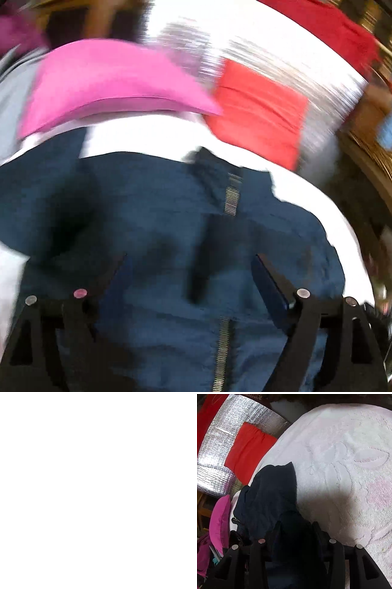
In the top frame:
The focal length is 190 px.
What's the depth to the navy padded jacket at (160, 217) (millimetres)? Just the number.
225

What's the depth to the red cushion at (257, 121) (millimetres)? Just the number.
569

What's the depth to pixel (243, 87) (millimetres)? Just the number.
575

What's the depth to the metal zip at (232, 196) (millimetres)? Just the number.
284

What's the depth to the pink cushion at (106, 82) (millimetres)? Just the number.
232

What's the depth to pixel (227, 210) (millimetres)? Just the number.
269

